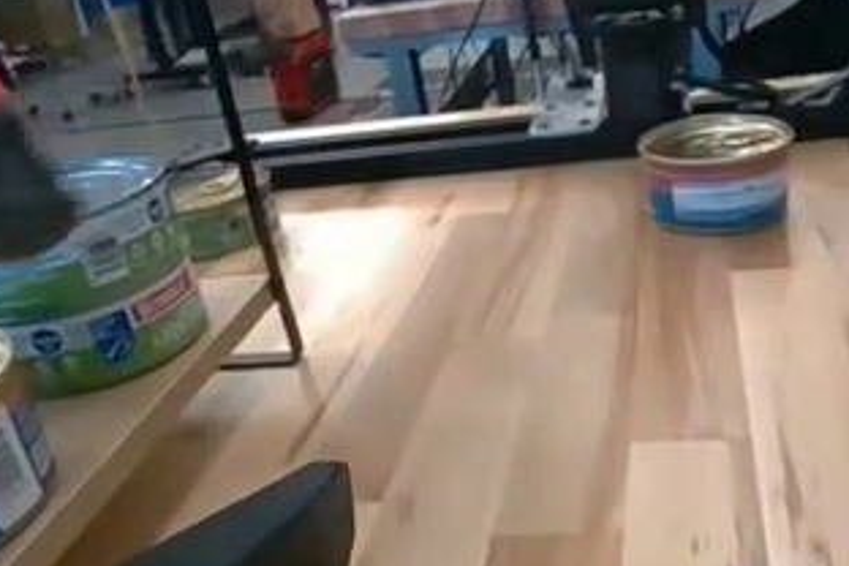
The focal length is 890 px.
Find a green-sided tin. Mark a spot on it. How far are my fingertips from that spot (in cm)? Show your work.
Where the fingertips would meet: pixel (635, 506), depth ≈ 11.0 cm
Green-sided tin: pixel (102, 346), depth ≈ 31.4 cm
Ahead = object depth - fingertip depth = 31.4 - 11.0 = 20.4 cm
Right of the fingertips ≈ -17.2 cm
Down from the fingertips ≈ -2.1 cm
Total distance = √(ahead² + right² + down²) = √(20.4² + (-17.2)² + (-2.1)²) = 26.8 cm
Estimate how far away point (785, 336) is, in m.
0.38
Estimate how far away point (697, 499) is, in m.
0.29
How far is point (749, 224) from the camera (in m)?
0.47
